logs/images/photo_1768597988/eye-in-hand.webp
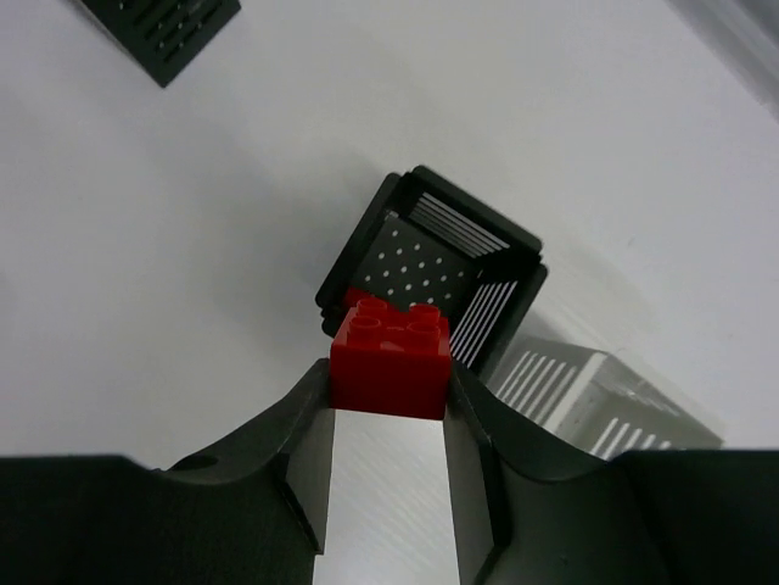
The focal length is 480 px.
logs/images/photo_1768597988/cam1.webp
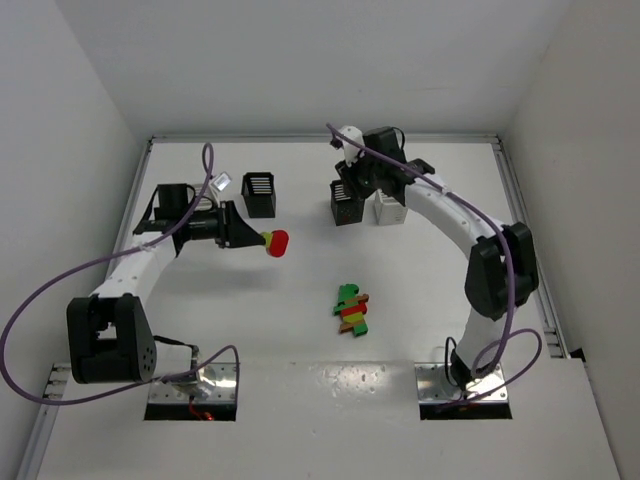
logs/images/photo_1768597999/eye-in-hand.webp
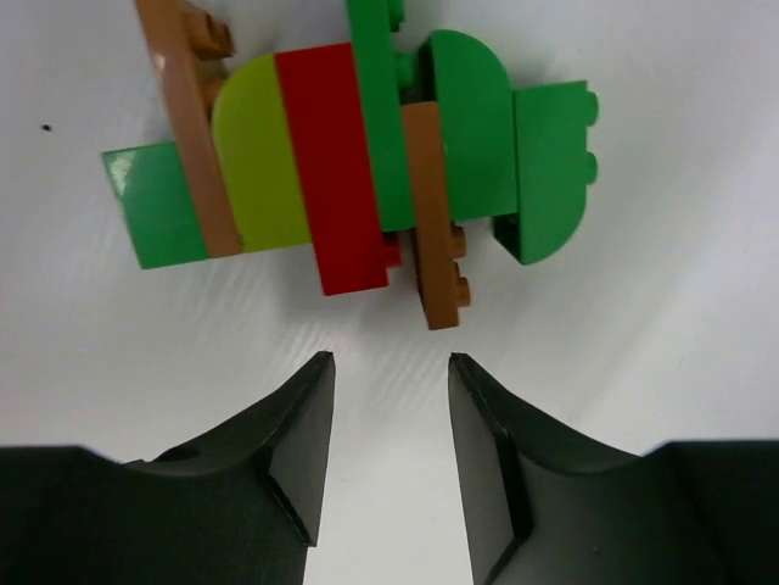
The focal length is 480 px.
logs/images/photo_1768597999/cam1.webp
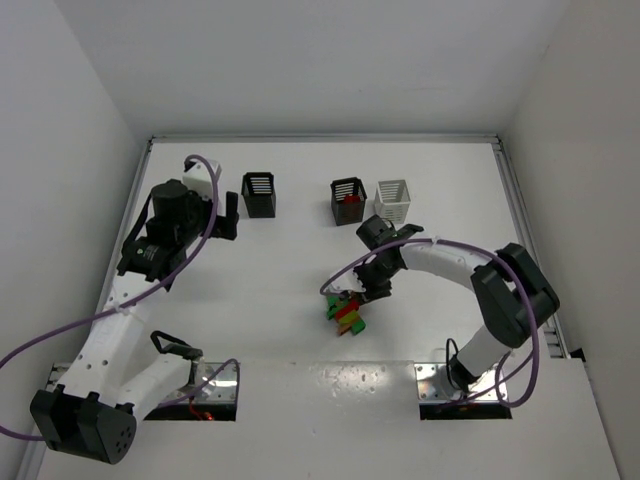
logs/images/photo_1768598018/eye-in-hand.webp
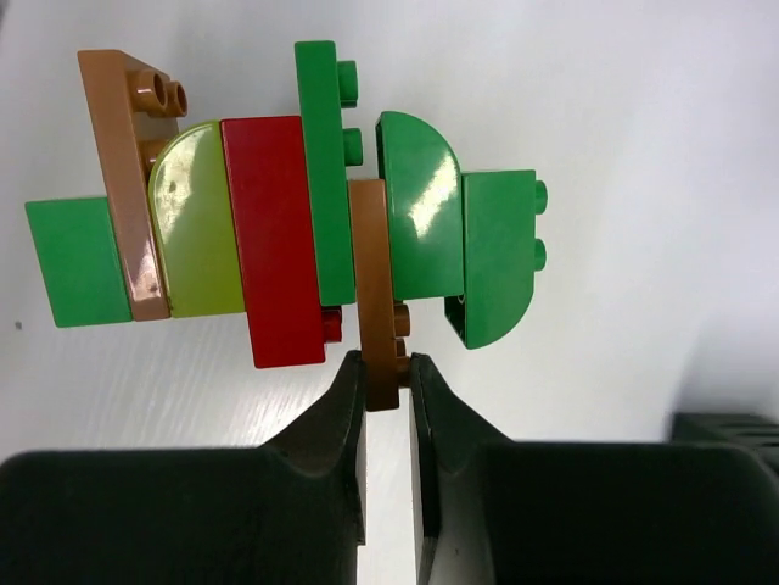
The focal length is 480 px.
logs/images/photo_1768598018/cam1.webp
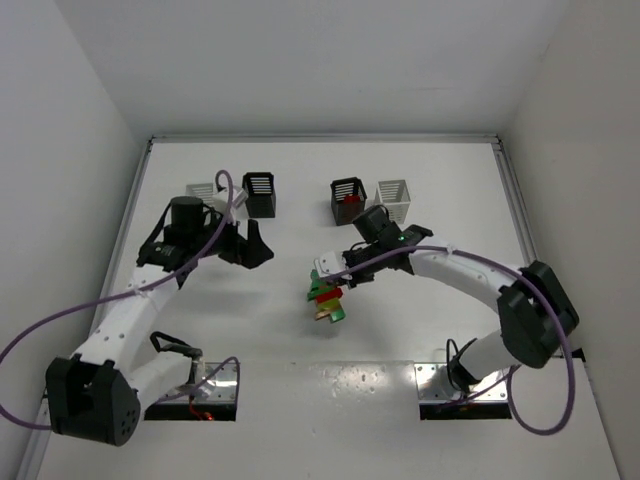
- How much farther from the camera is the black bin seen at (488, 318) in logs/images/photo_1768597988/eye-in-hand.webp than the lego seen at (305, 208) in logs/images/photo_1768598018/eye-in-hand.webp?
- 5.0 inches.
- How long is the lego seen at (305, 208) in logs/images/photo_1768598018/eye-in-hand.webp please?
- 2.5 inches.
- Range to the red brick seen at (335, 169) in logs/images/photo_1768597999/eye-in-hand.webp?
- 4.8 inches.
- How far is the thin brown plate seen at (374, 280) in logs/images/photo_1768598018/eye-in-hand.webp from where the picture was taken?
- 4.9 inches.
